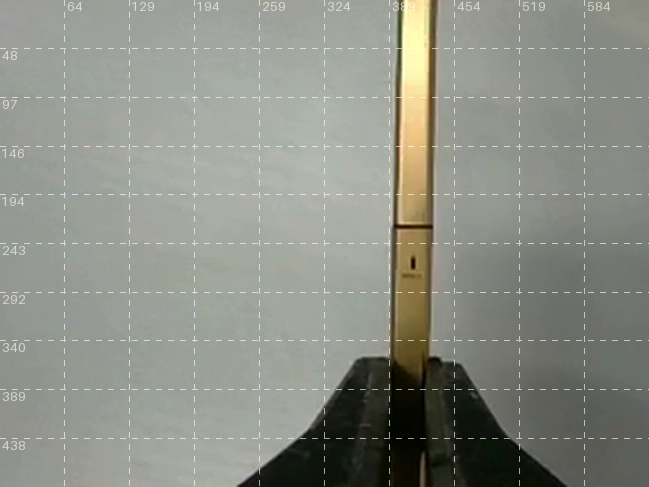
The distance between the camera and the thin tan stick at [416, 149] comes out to 137 millimeters.
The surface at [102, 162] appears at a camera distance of 226 millimeters.
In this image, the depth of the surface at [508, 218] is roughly 207 millimeters.
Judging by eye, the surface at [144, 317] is 224 millimeters from the camera.
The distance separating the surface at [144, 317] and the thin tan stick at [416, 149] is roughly 109 millimeters.
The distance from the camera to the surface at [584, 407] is 203 millimeters.
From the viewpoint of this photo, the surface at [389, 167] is 213 millimeters away.
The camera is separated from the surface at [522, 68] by 207 millimeters.
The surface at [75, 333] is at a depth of 227 millimeters.
